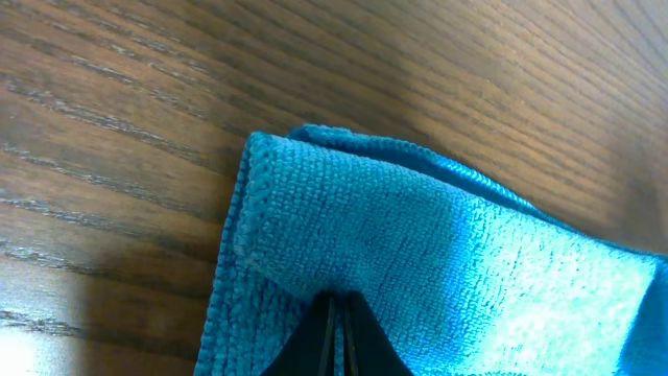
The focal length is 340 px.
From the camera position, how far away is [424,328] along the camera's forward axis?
4.02 inches

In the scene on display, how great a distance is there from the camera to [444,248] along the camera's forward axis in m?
0.10

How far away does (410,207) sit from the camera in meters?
0.10

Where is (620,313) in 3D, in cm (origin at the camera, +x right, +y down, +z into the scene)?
(12.2, 5.4, 14.4)

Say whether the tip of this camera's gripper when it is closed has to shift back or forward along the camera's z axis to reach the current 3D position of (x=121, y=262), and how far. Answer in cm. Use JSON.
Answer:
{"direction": "back", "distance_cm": 1.7}

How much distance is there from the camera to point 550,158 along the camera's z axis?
150 millimetres

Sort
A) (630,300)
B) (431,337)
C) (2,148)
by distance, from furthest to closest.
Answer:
(630,300) → (431,337) → (2,148)

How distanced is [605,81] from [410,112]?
12.8 centimetres

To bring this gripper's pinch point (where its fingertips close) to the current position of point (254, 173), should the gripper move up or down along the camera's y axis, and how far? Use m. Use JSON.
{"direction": "up", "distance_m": 0.037}

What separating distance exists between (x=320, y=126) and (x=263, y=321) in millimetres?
55

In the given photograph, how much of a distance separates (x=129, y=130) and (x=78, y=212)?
21mm

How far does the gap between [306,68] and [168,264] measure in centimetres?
6.5

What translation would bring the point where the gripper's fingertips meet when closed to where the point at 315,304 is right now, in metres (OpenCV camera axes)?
(-0.004, -0.005, -0.012)

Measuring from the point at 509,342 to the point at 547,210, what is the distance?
0.06 meters

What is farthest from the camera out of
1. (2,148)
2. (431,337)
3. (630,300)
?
(630,300)

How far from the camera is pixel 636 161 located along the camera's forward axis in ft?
0.60

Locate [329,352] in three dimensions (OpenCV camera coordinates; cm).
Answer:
(-0.1, 3.2, 6.6)

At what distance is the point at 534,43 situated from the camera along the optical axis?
0.15 metres

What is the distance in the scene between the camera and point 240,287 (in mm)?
85

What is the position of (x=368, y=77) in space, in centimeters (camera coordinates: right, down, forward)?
(1.0, -3.6, 10.9)

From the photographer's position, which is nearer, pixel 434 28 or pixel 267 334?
pixel 267 334

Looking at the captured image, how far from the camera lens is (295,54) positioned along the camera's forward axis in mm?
98

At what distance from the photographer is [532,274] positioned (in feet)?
0.38

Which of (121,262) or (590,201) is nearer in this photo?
(121,262)

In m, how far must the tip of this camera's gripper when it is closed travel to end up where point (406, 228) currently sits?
0.03

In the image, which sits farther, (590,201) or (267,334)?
(590,201)
